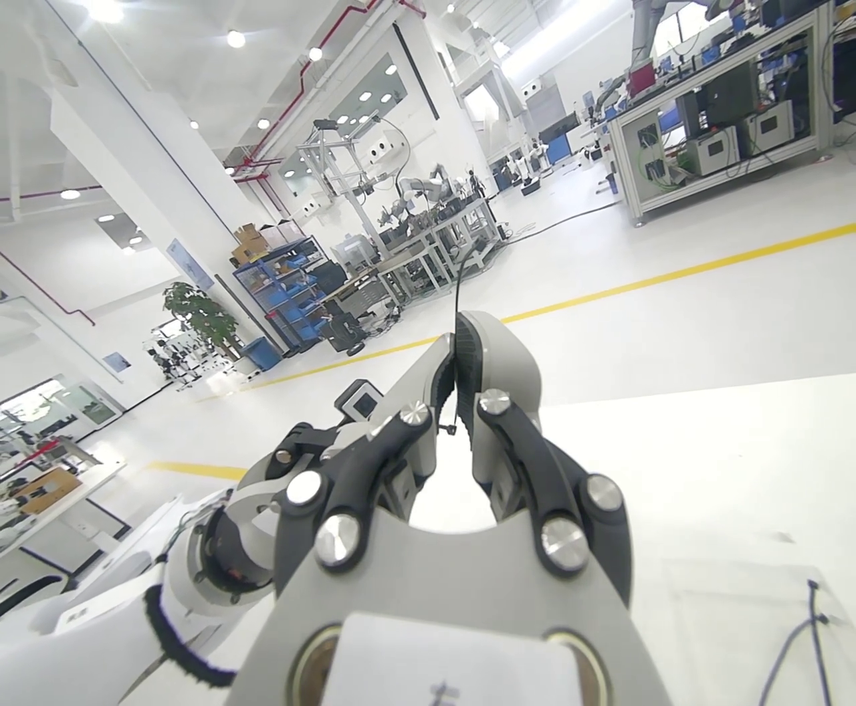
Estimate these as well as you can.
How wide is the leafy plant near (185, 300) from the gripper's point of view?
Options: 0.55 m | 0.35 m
0.55 m
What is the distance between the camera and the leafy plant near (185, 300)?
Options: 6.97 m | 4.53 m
4.53 m
